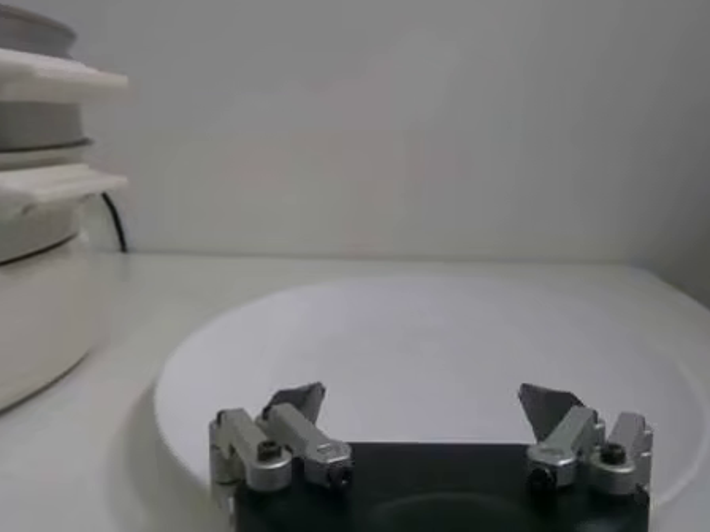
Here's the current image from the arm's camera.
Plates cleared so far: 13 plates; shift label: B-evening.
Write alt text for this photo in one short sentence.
A robot gripper faces a round white plate on a white surface, with a stacked white and grey object to the left.
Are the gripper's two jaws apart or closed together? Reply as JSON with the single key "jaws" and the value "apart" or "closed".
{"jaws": "apart"}
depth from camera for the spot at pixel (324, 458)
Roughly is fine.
142 mm
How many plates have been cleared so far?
13 plates
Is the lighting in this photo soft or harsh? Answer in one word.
Soft
